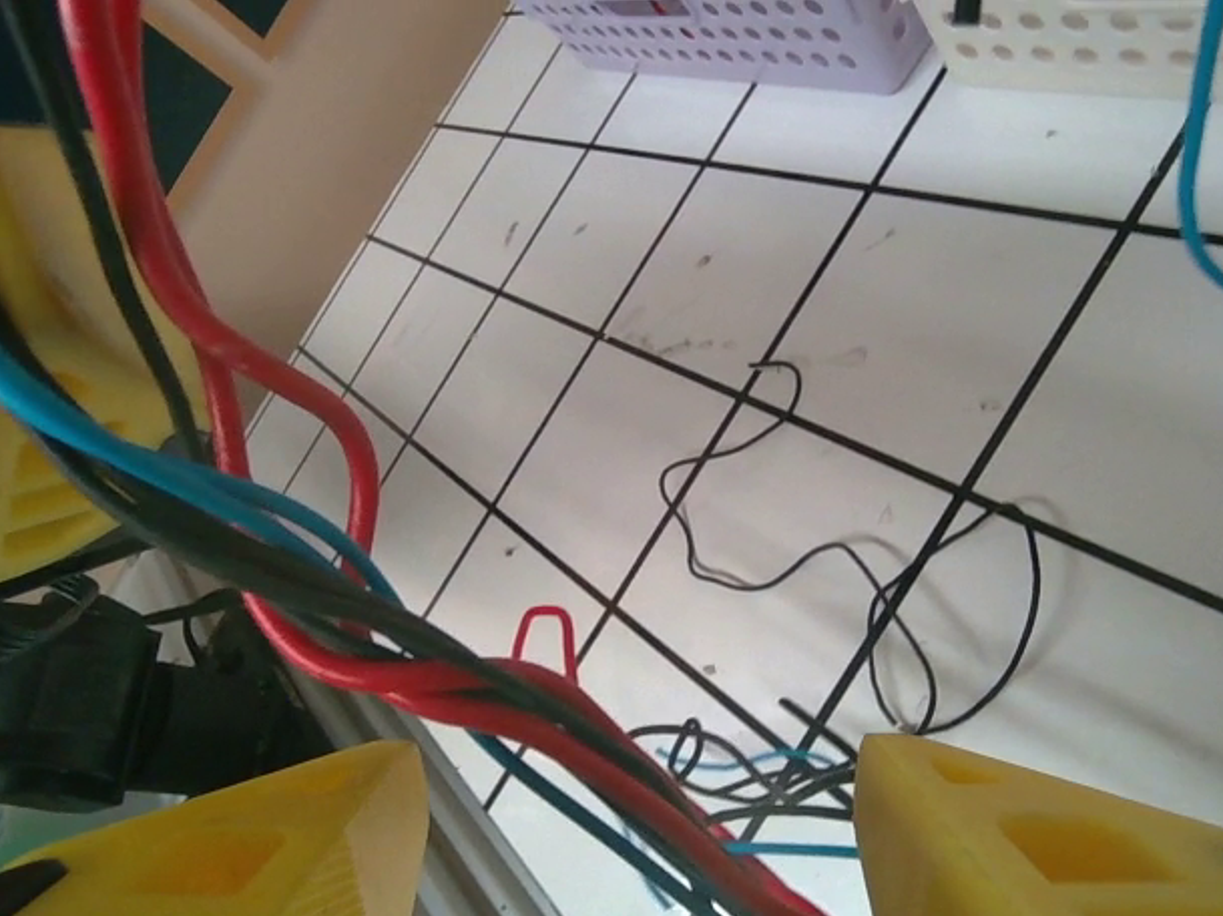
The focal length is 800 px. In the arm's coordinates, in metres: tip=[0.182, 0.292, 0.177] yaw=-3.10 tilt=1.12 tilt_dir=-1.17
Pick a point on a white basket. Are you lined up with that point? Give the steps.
White basket: at (1125, 47)
Spot straight below the gripper: (639, 779)
Offset right in the picture: about 0.099 m
Offset up in the picture: about 0.220 m
Picture right, in the arm's axes = (cos(yaw), sin(yaw)) = (cos(-3.10), sin(-3.10)) = (-0.999, -0.042)
Picture up, in the arm's axes = (-sin(yaw), cos(yaw)) = (0.042, -0.999)
Move = offset right * picture right + offset up * picture up = 0.099 * (-0.999, -0.042) + 0.220 * (0.042, -0.999) = (-0.090, -0.224) m
Target = tip + move = (0.182, 0.292) + (-0.090, -0.224) = (0.092, 0.068) m
Distance to move = sqrt((-0.090)^2 + (-0.224)^2) = 0.241 m
Lined up (within 0.02 m)? 0.241 >= 0.02, so no
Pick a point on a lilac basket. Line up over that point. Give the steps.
Lilac basket: at (860, 45)
Spot straight below the gripper: (639, 779)
Offset right in the picture: about 0.028 m
Offset up in the picture: about 0.287 m
Picture right, in the arm's axes = (cos(yaw), sin(yaw)) = (cos(-3.10), sin(-3.10)) = (-0.999, -0.042)
Picture up, in the arm's axes = (-sin(yaw), cos(yaw)) = (0.042, -0.999)
Move = offset right * picture right + offset up * picture up = 0.028 * (-0.999, -0.042) + 0.287 * (0.042, -0.999) = (-0.016, -0.288) m
Target = tip + move = (0.182, 0.292) + (-0.016, -0.288) = (0.166, 0.004) m
Distance to move = sqrt((-0.016)^2 + (-0.288)^2) = 0.288 m
Lined up before moving (within 0.02 m)? 0.288 >= 0.02, so no
